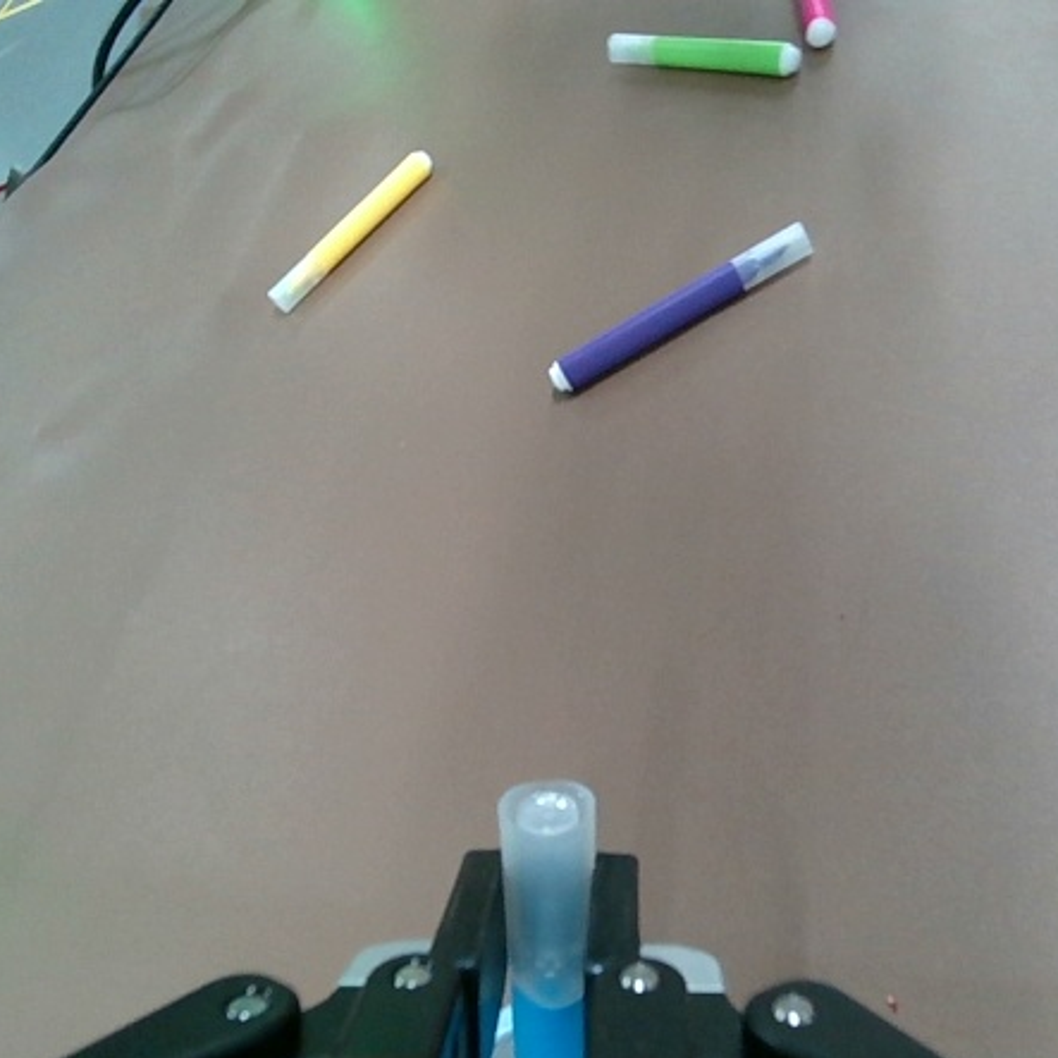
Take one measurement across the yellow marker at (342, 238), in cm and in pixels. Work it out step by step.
Physical size ≈ 13.3 cm
Edge pixels: (275, 304), (428, 156)
Apparent size = √((428 - 275)² + (304 - 156)²) = 213 px
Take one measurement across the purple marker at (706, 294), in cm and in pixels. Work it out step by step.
Physical size ≈ 13.2 cm
Edge pixels: (555, 383), (806, 236)
Apparent size = √((806 - 555)² + (383 - 236)²) = 291 px
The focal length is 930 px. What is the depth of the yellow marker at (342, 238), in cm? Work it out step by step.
Distance = focal length × physical size / apparent size = 930 × 13.3 / 213 = 58.1 cm
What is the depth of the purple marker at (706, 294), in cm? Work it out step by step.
Distance = focal length × physical size / apparent size = 930 × 13.2 / 291 = 42.2 cm
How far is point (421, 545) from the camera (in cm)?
42.0
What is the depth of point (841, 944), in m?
0.273
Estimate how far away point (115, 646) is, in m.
0.463
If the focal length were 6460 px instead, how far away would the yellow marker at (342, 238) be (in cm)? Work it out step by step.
Distance = focal length × physical size / apparent size = 6460 × 13.3 / 213 = 403.4 cm
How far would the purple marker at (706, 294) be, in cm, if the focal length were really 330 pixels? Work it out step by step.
Distance = focal length × physical size / apparent size = 330 × 13.2 / 291 = 15.0 cm
